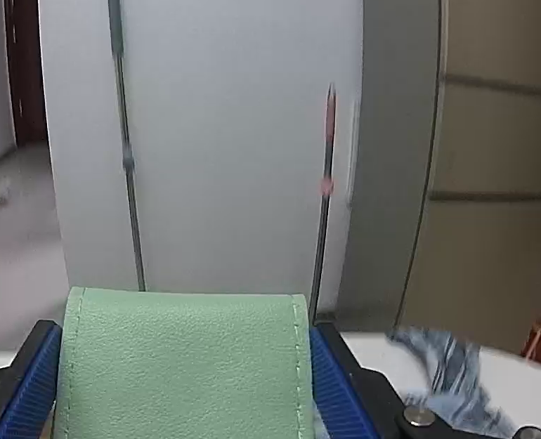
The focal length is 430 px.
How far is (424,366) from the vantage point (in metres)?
0.391

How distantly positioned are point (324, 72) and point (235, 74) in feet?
0.866

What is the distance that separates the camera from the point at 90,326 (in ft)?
0.345

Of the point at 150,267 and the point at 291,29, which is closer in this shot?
the point at 291,29

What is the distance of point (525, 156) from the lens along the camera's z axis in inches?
34.60

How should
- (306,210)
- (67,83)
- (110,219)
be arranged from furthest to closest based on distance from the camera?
(306,210) → (110,219) → (67,83)

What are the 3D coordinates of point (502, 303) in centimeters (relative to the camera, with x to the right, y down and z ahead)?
(65.4, 22.6, 105.7)

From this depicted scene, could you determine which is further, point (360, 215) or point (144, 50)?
point (360, 215)

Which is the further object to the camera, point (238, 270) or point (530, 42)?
point (238, 270)

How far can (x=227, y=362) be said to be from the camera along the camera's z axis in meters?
0.107

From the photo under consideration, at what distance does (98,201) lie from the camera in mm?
1249

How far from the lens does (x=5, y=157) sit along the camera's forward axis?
3.250 meters

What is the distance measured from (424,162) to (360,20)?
0.529m

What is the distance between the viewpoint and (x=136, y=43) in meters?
1.089

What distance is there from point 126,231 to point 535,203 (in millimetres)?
1180

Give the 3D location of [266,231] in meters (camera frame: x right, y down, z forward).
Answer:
(-0.012, 0.038, 1.381)

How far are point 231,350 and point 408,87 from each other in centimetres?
96.0

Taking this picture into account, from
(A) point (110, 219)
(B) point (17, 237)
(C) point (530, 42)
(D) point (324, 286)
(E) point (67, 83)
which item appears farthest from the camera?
(B) point (17, 237)

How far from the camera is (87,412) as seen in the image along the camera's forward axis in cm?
9.1

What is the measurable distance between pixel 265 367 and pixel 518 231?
1064 millimetres

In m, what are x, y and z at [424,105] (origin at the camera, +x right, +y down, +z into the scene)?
(0.345, -0.243, 0.879)

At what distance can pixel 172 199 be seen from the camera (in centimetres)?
128.4

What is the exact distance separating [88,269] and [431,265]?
1051 mm
